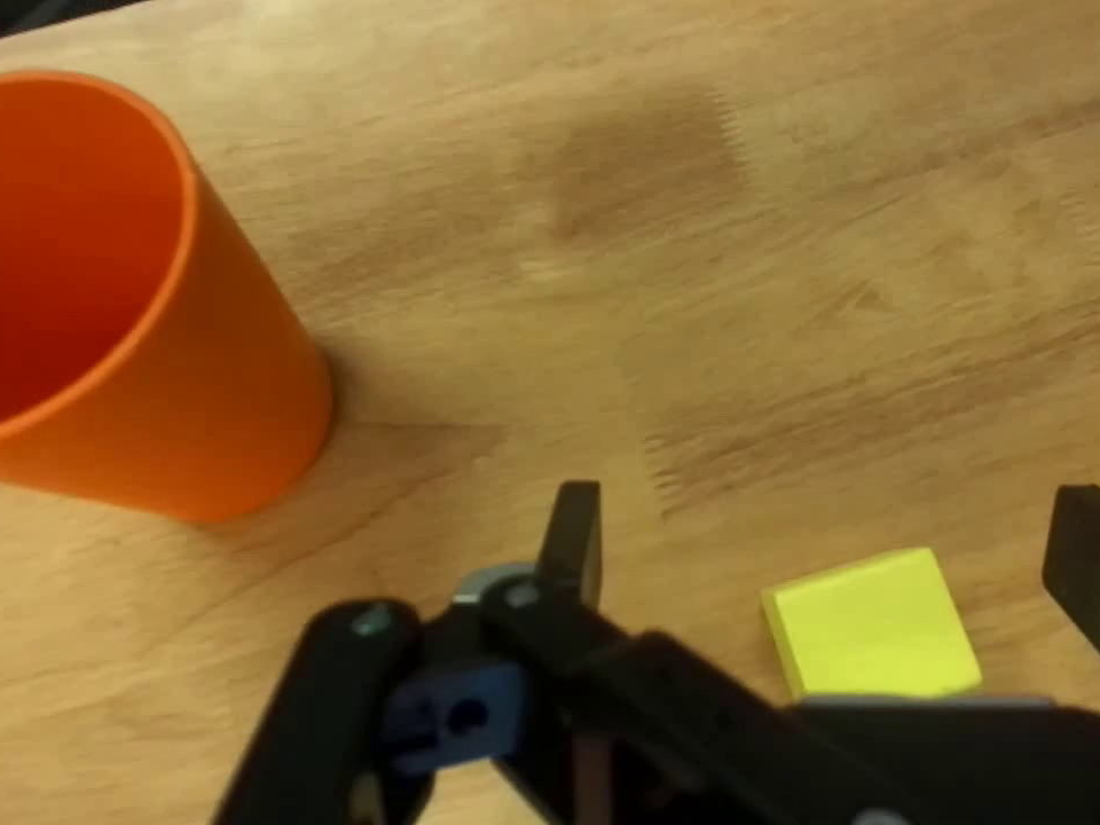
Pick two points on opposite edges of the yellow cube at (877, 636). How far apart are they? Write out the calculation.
True size ~ 3.5 cm
Endpoints: (784, 664), (955, 613)
Size in pixels = sqrt((955 - 784)**2 + (664 - 613)**2) = 178 px
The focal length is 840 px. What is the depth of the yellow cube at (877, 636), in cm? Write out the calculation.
Depth = focal length * true size / size in pixels = 840 * 3.5 / 178 = 16.5 cm
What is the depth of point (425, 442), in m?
0.217
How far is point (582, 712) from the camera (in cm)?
9.3
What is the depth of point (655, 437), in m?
0.214
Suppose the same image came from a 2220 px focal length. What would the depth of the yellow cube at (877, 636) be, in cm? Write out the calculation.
Depth = focal length * true size / size in pixels = 2220 * 3.5 / 178 = 43.7 cm
